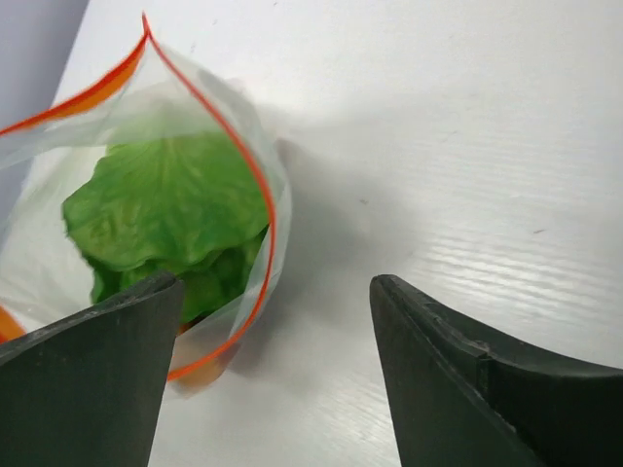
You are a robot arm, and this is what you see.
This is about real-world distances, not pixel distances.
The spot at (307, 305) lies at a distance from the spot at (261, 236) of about 2.9 inches.
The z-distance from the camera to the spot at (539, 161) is 9.9 inches.
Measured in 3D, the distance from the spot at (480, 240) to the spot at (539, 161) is 2.2 inches.
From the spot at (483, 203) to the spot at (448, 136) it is 2.0 inches.
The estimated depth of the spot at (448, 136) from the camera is 11.1 inches.
